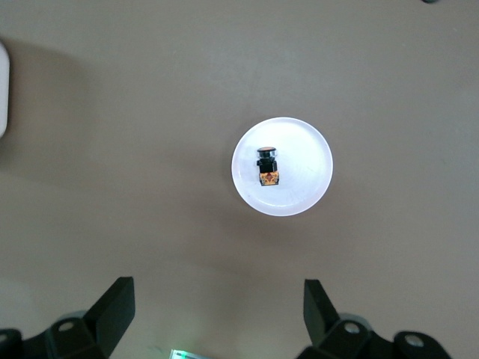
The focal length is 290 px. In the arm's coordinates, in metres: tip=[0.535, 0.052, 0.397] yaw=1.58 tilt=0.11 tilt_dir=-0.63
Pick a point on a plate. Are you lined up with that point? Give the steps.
Plate: at (307, 168)
Going straight down, the gripper lands at: (247, 170)
Gap right in the picture ≈ 0.113 m
Gap up in the picture ≈ 0.003 m
Picture right, in the arm's axes = (cos(yaw), sin(yaw)) = (cos(1.58), sin(1.58)) = (-0.009, 1.000)
Picture up, in the arm's axes = (-sin(yaw), cos(yaw)) = (-1.000, -0.009)
Move = gap right × picture right + gap up × picture up = 0.113 × (-0.009, 1.000) + 0.003 × (-1.000, -0.009) = (-0.004, 0.113) m
Target = tip + move = (0.535, 0.052) + (-0.004, 0.113) = (0.531, 0.165) m
Length of the move = √((-0.004)² + 0.113²) = 0.113 m
Lined up (within 0.02 m)? 0.113 ≥ 0.02, so no
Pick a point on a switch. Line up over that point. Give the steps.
Switch: at (267, 167)
Going straight down, the gripper lands at: (247, 170)
Gap right in the picture ≈ 0.038 m
Gap up in the picture ≈ 0.010 m
Picture right, in the arm's axes = (cos(yaw), sin(yaw)) = (cos(1.58), sin(1.58)) = (-0.009, 1.000)
Picture up, in the arm's axes = (-sin(yaw), cos(yaw)) = (-1.000, -0.009)
Move = gap right × picture right + gap up × picture up = 0.038 × (-0.009, 1.000) + 0.010 × (-1.000, -0.009) = (-0.010, 0.038) m
Target = tip + move = (0.535, 0.052) + (-0.010, 0.038) = (0.525, 0.090) m
Length of the move = √((-0.010)² + 0.038²) = 0.039 m
Already lined up (within 0.02 m)? 0.039 ≥ 0.02, so no
